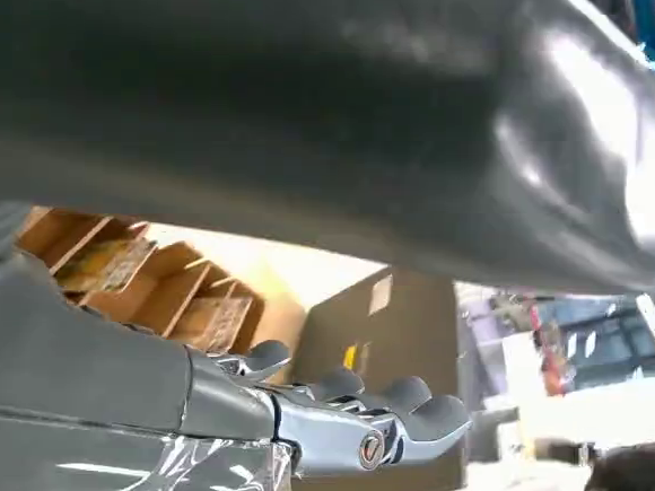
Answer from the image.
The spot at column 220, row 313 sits 0.36 m from the camera.
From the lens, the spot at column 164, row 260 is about 0.39 m away.
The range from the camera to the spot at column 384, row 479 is 0.40 m.
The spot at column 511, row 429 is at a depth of 2.70 m.
